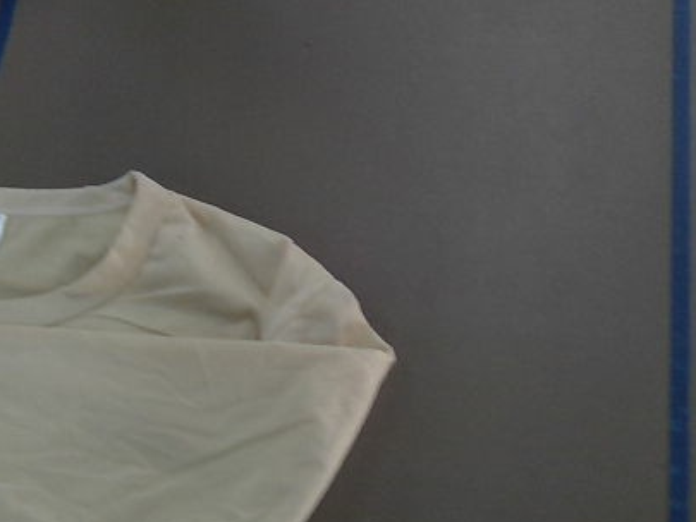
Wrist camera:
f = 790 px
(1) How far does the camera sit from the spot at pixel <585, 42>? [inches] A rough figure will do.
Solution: The spot at pixel <585, 42> sits about 18 inches away.
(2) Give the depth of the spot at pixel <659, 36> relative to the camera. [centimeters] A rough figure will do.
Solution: 47 centimeters from the camera.
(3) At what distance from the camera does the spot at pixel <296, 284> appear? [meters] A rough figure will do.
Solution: 0.42 meters, roughly.
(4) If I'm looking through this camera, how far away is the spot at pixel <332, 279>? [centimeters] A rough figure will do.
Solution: Somewhere near 41 centimeters.
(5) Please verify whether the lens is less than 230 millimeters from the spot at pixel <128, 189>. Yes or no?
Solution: No
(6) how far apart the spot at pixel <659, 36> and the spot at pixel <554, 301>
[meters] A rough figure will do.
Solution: Best guess: 0.17 meters.
